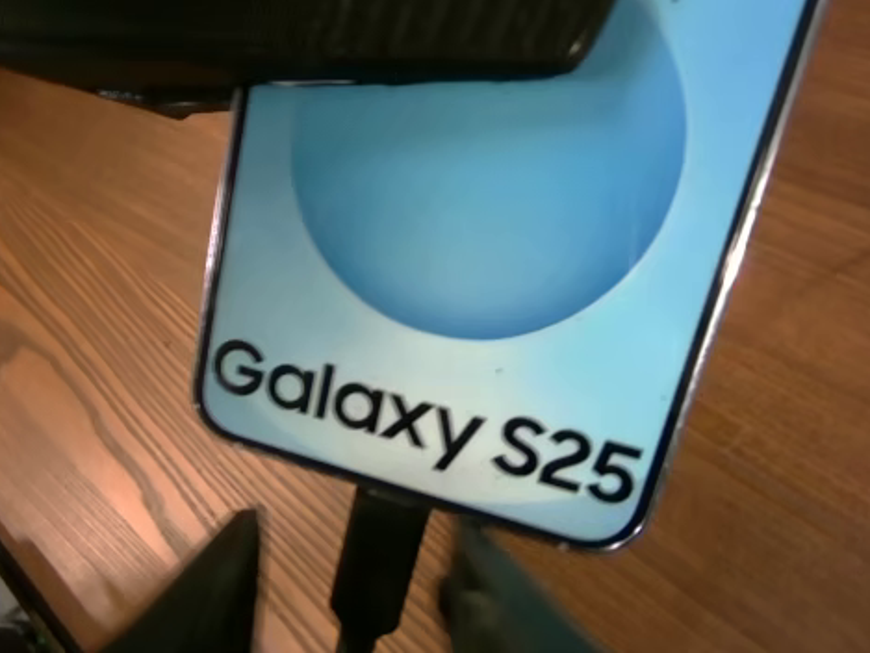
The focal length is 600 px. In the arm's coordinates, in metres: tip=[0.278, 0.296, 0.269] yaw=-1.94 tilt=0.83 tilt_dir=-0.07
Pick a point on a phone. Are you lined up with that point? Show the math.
Phone: pixel (483, 232)
Where the gripper would land if lowered vertically: (505, 541)
Offset right in the picture ≈ 0.025 m (measured parallel to the ground, though from here the point appears left of the landing spot)
Offset up in the picture ≈ 0.038 m
Picture right, in the arm's axes = (cos(yaw), sin(yaw)) = (cos(-1.94), sin(-1.94)) = (-0.361, -0.933)
Picture up, in the arm's axes = (-sin(yaw), cos(yaw)) = (0.933, -0.361)
Move = offset right × picture right + offset up × picture up = 0.025 × (-0.361, -0.933) + 0.038 × (0.933, -0.361) = (0.026, -0.037) m
Target = tip + move = (0.278, 0.296) + (0.026, -0.037) = (0.304, 0.259) m
Length of the move = √(0.026² + (-0.037)²) = 0.045 m
Lined up (within 0.02 m)? 0.045 ≥ 0.02, so no
